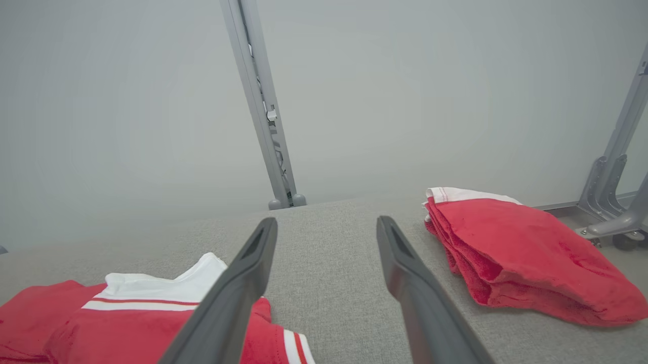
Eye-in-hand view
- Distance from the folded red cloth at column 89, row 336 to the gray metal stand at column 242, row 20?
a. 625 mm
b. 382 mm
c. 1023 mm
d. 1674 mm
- a
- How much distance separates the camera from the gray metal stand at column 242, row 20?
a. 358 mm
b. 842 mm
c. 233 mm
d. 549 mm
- d
